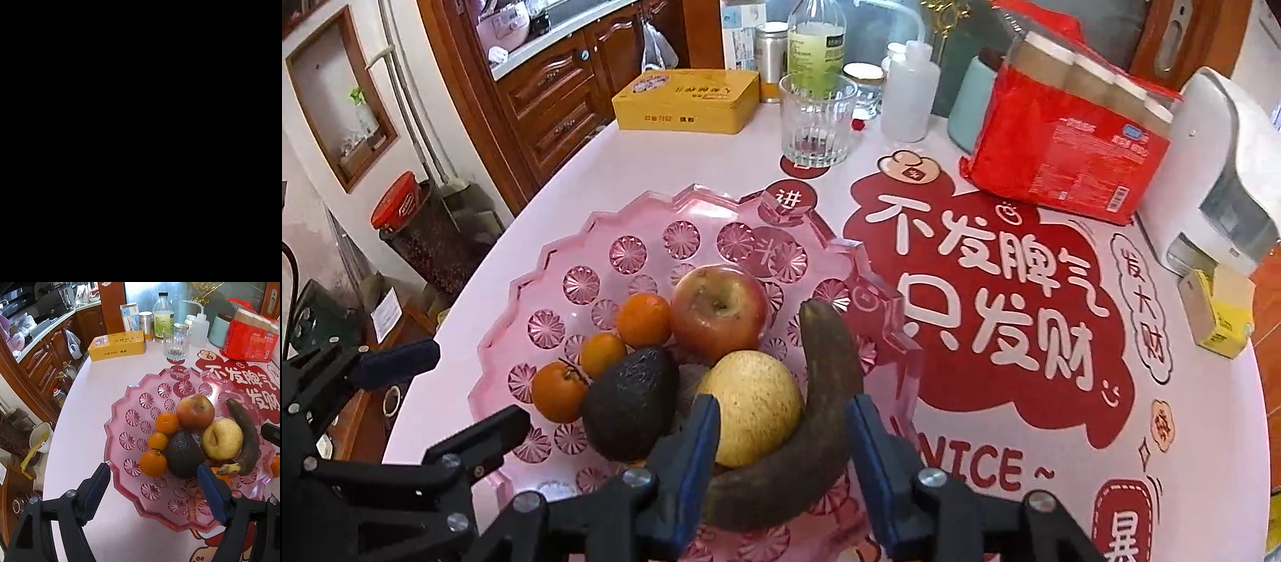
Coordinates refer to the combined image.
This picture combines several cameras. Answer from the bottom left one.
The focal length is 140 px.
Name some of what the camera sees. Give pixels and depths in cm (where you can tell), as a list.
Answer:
- apple (195, 412): 21.3 cm
- avocado (184, 454): 18.3 cm
- pear (222, 438): 17.6 cm
- drinking glass (175, 344)
- brown banana (245, 434): 17.9 cm
- pink glass plate (130, 438)

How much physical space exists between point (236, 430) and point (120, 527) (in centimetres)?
24.0

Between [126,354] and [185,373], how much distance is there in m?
0.24

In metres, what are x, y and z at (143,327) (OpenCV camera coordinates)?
(0.006, -0.340, 0.424)

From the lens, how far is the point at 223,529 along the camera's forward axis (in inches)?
6.12

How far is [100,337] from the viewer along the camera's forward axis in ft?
1.43

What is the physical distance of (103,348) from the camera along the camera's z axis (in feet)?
1.30

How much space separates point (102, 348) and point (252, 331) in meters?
0.50

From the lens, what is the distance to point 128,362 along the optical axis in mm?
400

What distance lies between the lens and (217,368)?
0.36m

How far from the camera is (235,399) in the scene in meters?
0.21

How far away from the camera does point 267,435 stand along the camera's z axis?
4.00 inches

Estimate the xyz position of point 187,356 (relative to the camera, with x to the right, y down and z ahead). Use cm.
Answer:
(14.8, -20.8, 39.8)

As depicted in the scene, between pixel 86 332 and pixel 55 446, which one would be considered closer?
pixel 55 446

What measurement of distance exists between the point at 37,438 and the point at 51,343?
0.91m

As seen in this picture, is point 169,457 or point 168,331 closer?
point 169,457

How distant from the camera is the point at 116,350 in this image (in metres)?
0.40

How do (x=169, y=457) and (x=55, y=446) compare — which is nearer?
(x=169, y=457)
